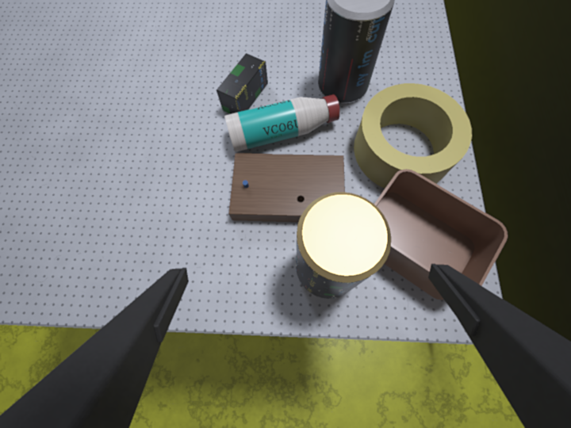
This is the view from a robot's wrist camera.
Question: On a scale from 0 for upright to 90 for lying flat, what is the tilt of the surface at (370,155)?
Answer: Approximately 1 degree.

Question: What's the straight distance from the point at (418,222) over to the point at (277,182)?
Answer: Approximately 16.1 cm.

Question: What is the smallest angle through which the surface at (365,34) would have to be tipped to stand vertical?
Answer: Approximately 0 degrees.

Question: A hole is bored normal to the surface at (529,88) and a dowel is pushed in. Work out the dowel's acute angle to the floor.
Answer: Approximately 0 degrees.

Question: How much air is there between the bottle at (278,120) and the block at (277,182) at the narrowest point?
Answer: Approximately 0.5 cm.

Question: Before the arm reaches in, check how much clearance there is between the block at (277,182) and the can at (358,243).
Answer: Approximately 1.6 cm.

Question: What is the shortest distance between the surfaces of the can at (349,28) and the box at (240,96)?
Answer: Approximately 6.6 cm.

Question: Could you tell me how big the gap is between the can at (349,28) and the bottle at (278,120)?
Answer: Approximately 1.1 cm.

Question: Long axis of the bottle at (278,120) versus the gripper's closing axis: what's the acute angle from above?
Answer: Approximately 15 degrees.

